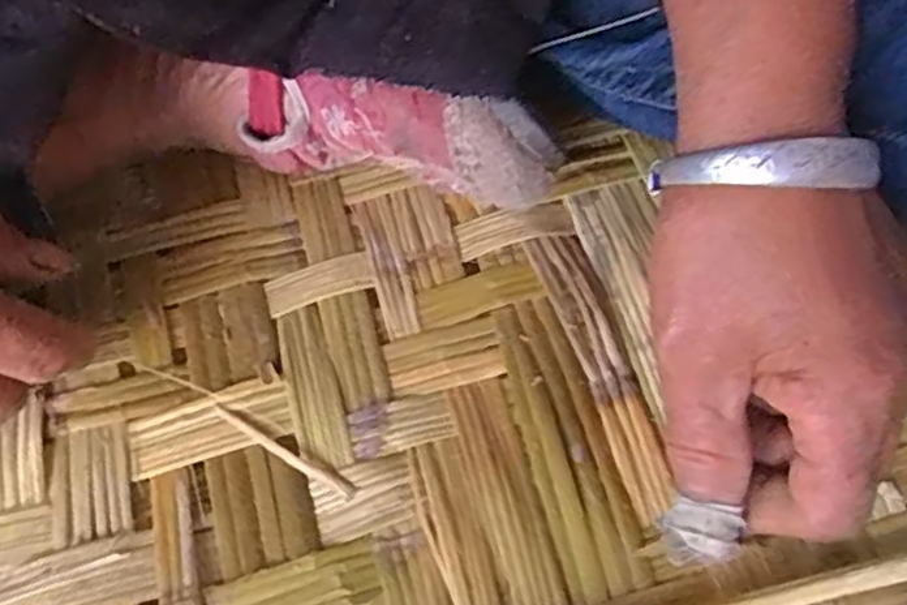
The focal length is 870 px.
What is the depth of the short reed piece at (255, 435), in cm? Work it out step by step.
Edge pixels: (137, 360), (353, 496)
Actual span ≈ 8.7 cm
Span in the image = √((353 - 137)² + (496 - 360)²) = 255 px
Depth = focal length × actual span / span in the image = 870 × 8.7 / 255 = 29.7 cm
